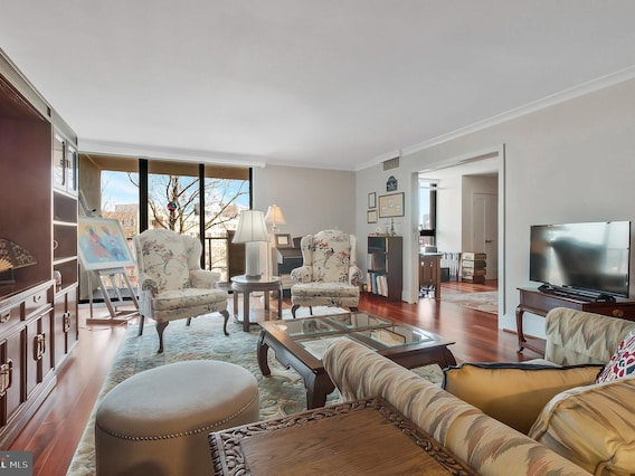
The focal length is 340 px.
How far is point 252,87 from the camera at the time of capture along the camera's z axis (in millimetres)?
2863

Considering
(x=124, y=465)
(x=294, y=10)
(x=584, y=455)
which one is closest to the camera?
(x=584, y=455)

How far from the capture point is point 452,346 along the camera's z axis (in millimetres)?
3096

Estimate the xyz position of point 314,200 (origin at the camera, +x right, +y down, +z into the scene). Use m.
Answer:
(-0.06, -0.68, 6.07)

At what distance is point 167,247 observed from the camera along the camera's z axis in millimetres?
3556

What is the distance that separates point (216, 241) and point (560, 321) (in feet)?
15.8

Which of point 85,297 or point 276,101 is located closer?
point 276,101

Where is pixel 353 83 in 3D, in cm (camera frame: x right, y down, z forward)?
(30, -129, 282)

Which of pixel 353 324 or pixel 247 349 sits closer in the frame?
pixel 353 324

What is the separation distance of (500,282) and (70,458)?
154 inches

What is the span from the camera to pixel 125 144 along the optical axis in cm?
461

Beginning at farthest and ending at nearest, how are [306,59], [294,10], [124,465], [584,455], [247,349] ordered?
1. [247,349]
2. [306,59]
3. [294,10]
4. [124,465]
5. [584,455]

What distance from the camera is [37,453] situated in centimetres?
162

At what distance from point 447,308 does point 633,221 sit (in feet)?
7.77

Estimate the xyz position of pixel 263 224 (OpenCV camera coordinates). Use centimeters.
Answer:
(-61, -16, 375)

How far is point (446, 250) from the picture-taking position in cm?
784

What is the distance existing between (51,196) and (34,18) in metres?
1.07

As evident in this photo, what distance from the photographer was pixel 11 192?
2.17 meters

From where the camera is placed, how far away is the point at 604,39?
2.21 metres

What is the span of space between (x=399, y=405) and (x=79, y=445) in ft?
5.75

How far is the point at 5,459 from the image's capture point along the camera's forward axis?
1.46 meters

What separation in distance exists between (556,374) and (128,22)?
8.68ft

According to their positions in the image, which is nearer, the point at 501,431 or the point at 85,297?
the point at 501,431
